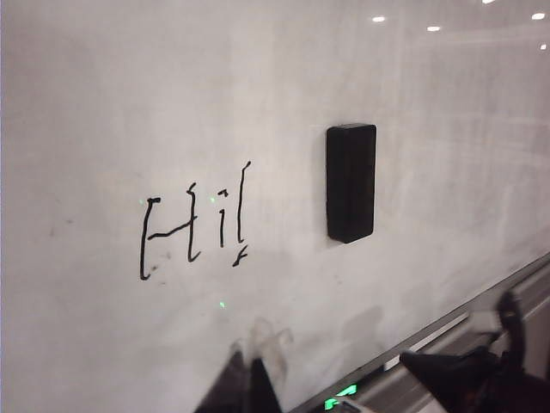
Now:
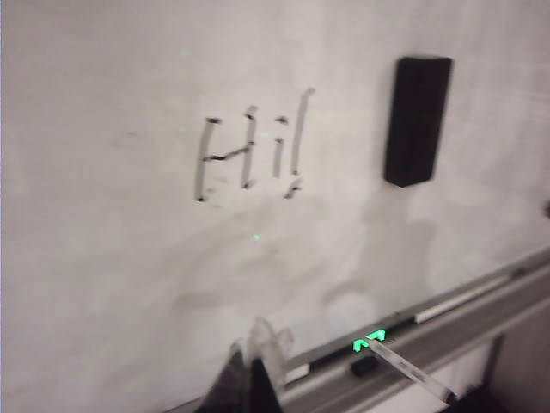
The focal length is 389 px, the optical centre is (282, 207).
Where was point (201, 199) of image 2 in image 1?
[146, 276]
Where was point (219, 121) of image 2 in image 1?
[159, 200]
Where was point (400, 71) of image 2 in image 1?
[329, 140]
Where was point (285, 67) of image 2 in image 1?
[221, 145]
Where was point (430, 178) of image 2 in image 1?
[373, 232]
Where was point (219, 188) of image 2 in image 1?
[164, 264]
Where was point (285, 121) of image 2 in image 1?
[226, 194]
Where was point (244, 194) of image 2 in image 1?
[191, 266]
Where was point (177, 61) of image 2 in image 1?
[114, 150]
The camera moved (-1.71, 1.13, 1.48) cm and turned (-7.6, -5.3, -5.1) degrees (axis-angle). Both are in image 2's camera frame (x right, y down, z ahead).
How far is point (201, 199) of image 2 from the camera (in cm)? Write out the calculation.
Same point in image 1: (146, 276)
Lens distortion: small
Corrected for the turn = (146, 276) rotated by (7.6, 5.3, 5.1) degrees = (184, 212)
Shift in x = 184 - 201 = -17 px
Pixels from centre = 184 - 282 = -98 px
Depth = (focal length × move right - pixels from centre × move ahead) / shift = (389 × (-1.71) - (-98) × 1.48) / (-17) = (-665.19 - (-145.04)) / (-17) = -520.15 / (-17) = 30.6 cm
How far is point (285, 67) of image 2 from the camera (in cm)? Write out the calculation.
Same point in image 1: (221, 145)
Lens distortion: small
Corrected for the turn = (221, 145) rotated by (7.6, 5.3, 5.1) degrees = (264, 88)
Shift in x = 264 - 285 = -21 px
Pixels from centre = 264 - 282 = -18 px
Depth = (focal length × move right - pixels from centre × move ahead) / shift = (389 × (-1.71) - (-18) × 1.48) / (-21) = (-665.19 - (-26.64)) / (-21) = -638.55 / (-21) = 30.4 cm
